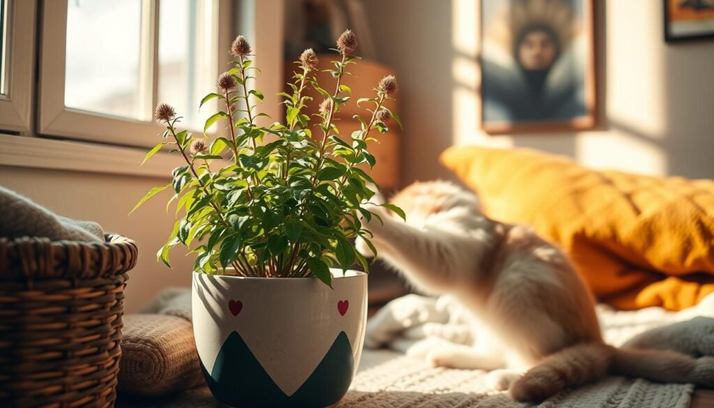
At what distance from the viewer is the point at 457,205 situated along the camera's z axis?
1.27 metres

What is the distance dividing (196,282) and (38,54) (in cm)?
59

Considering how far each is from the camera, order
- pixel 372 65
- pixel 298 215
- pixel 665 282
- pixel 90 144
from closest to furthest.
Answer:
pixel 298 215 → pixel 90 144 → pixel 665 282 → pixel 372 65

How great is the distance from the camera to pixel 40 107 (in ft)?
3.48

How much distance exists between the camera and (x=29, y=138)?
101cm

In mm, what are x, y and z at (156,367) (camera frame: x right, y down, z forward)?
(-289, 235, 841)

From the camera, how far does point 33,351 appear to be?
0.59 meters

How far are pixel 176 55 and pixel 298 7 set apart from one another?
2.11 feet

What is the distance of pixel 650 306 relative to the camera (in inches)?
55.8

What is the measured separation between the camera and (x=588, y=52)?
1.90 m

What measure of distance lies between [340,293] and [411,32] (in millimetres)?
1613

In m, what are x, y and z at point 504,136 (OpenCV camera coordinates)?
(0.51, -0.24, 2.03)

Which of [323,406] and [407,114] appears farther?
[407,114]

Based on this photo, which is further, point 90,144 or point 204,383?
point 90,144

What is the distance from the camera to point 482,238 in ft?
3.94

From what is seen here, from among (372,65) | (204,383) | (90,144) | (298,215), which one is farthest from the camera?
(372,65)

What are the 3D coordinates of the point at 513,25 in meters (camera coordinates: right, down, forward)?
(0.54, -0.61, 2.00)

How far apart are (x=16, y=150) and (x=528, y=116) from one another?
155cm

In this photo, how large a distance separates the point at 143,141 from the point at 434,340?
0.78m

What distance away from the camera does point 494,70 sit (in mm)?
2037

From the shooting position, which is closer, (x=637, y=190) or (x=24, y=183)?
(x=24, y=183)

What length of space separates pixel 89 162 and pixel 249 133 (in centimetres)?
51

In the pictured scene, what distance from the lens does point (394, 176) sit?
6.74ft
